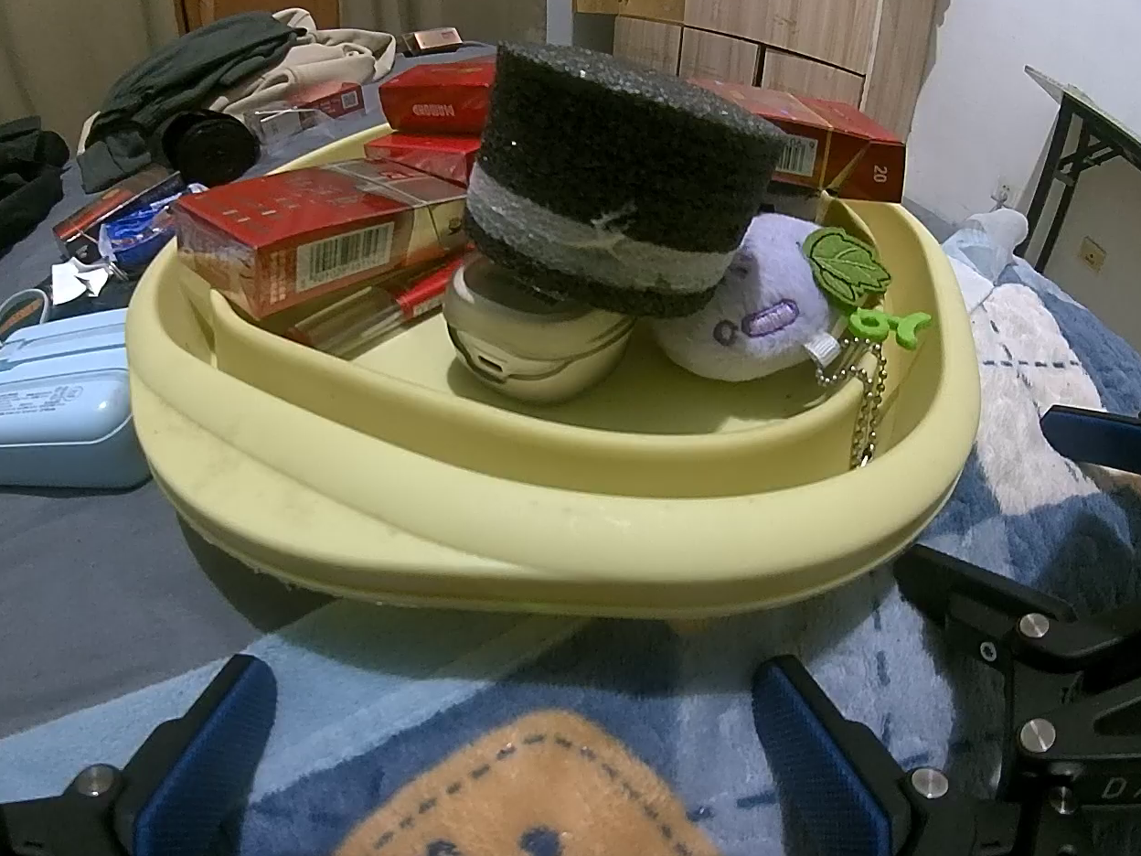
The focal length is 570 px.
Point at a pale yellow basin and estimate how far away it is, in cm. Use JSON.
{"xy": [518, 531], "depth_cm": 7.8}
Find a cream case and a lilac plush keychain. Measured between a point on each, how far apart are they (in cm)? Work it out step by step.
Cream case: at (527, 348), depth ≈ 11.7 cm
Lilac plush keychain: at (756, 330), depth ≈ 12.1 cm
Gap in the image plane ≈ 5.6 cm
Depth gap = 12.1 - 11.7 = 0.4 cm
Distance = sqrt(gap in the image plane^2 + depth gap^2) = sqrt(5.6^2 + 0.4^2) = 5.6 cm
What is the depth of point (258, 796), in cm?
8.8
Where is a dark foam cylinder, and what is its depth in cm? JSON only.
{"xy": [619, 175], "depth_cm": 8.2}
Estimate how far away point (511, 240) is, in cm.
10.2
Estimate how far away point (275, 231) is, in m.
0.124
